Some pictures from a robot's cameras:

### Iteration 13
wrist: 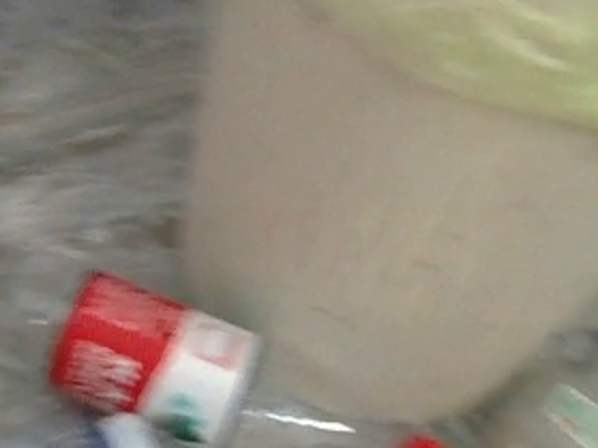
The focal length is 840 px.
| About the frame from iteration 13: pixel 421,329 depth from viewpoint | 0.397 m |

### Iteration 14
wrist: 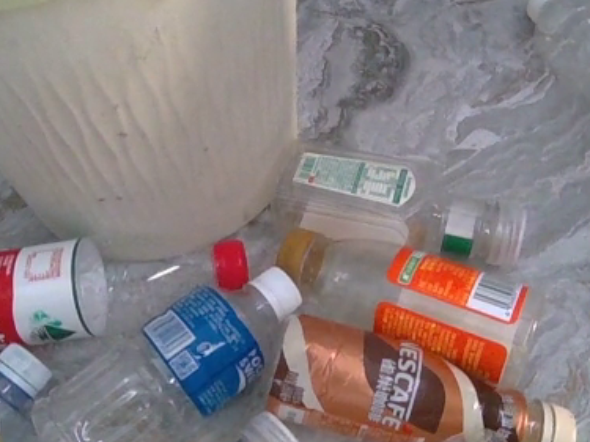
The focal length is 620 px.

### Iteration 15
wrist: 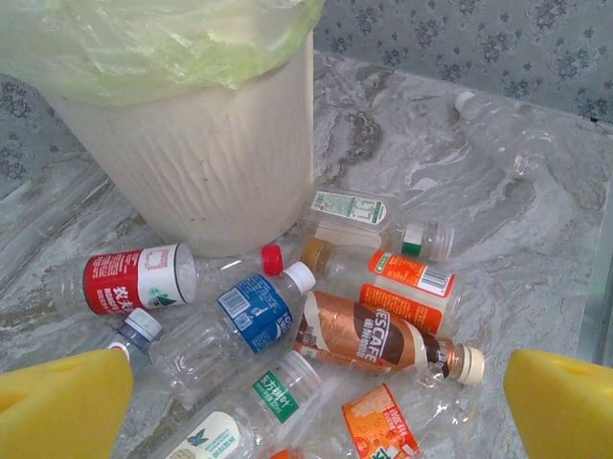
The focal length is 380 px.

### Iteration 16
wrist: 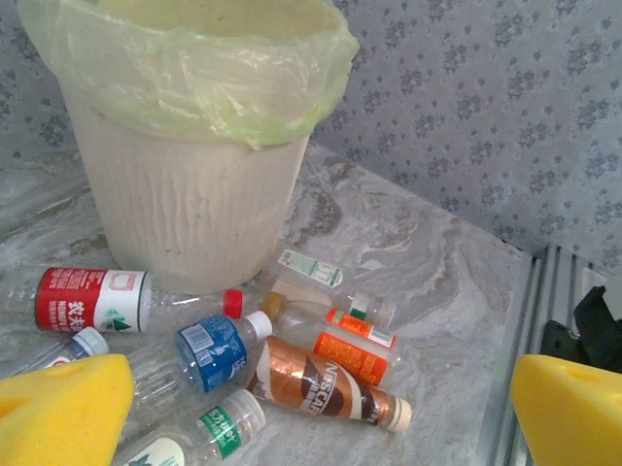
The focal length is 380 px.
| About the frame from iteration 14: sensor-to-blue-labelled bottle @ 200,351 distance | 0.334 m |

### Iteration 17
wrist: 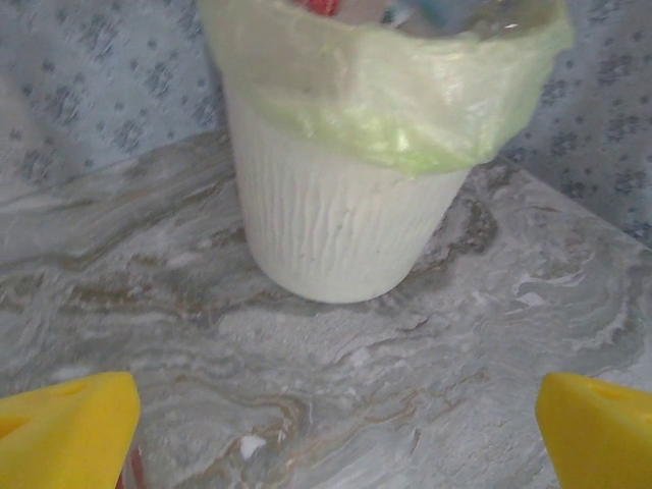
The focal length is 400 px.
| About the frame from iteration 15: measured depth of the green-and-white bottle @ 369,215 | 0.386 m |
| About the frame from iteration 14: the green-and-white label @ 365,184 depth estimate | 0.394 m |
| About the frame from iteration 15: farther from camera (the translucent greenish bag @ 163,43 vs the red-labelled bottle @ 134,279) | the red-labelled bottle |
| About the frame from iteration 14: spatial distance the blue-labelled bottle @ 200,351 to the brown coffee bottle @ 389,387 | 0.102 m |
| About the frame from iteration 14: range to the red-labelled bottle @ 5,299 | 0.364 m |
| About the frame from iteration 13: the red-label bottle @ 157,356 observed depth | 0.387 m |
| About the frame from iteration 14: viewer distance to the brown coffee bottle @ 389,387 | 0.318 m |
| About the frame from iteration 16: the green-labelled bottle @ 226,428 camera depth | 0.313 m |
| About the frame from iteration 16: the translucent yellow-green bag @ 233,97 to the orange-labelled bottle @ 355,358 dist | 0.268 m |
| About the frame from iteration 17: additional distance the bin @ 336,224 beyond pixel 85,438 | 0.249 m |
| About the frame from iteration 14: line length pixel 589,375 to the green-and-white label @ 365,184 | 0.178 m |
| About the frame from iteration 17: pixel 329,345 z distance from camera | 0.415 m |
